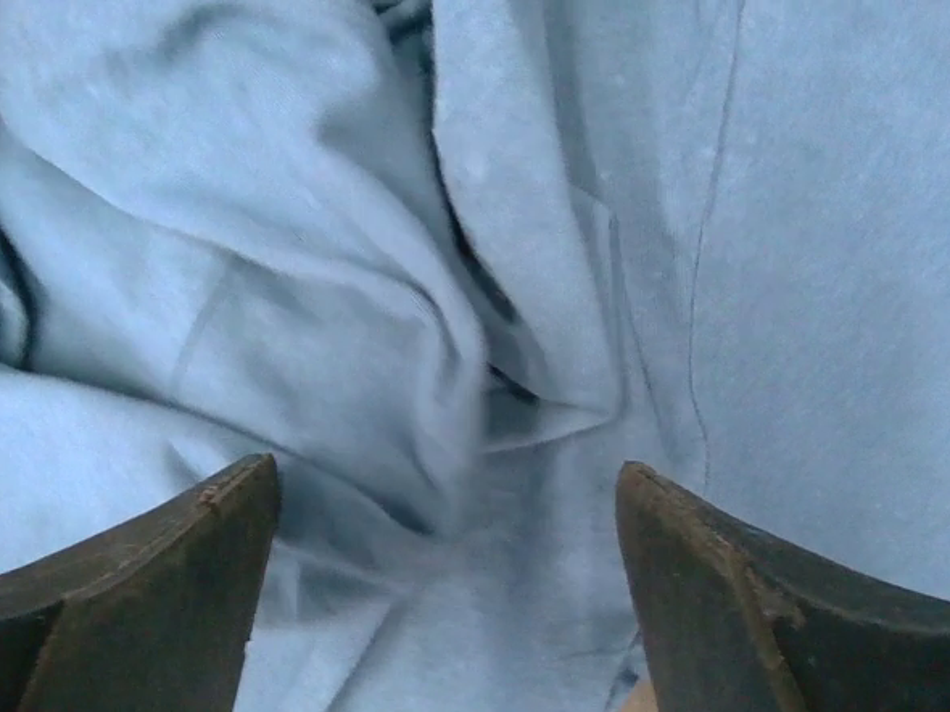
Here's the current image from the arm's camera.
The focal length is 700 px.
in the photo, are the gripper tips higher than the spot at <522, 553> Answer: yes
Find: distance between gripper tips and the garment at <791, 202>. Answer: 4.2in
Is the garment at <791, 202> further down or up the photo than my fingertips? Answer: up
